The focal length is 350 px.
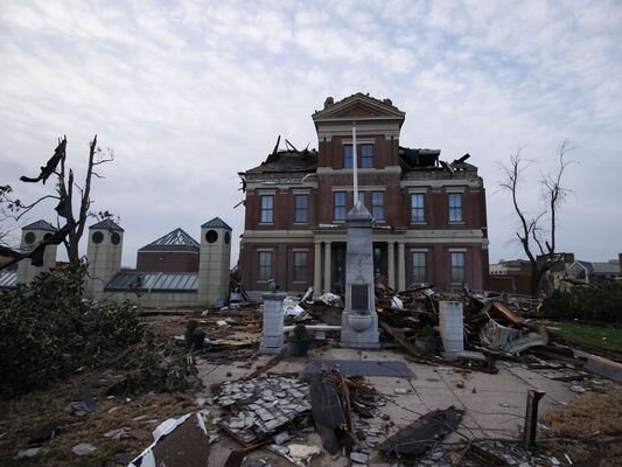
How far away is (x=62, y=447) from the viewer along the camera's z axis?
4229 mm

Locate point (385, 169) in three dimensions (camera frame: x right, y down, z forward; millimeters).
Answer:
(5202, -4397, 24187)

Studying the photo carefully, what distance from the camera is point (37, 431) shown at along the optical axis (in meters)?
4.63

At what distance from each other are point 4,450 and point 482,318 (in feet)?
34.4

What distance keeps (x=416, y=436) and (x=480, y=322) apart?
711cm

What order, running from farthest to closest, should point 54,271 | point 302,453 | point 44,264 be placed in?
point 44,264
point 54,271
point 302,453

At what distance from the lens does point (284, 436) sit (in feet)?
14.4

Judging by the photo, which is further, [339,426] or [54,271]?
[54,271]

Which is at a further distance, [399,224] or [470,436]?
[399,224]

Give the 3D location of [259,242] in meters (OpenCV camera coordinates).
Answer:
(-3.60, 0.61, 25.43)

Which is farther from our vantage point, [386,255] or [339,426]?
[386,255]

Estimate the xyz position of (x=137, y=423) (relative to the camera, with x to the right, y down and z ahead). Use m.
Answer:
(-2.32, 2.54, 4.87)

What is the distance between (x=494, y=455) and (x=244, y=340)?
8.05m

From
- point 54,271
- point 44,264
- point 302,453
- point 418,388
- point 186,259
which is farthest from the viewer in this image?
point 186,259

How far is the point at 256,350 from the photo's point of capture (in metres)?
9.56

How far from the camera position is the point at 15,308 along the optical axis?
658 cm

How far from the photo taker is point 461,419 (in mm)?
4910

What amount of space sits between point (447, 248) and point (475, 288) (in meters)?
3.17

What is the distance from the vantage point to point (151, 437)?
4.46 metres

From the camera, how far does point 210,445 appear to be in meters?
4.22

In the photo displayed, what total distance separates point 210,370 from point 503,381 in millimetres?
6020

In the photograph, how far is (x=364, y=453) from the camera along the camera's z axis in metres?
4.03

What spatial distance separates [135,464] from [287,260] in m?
21.8
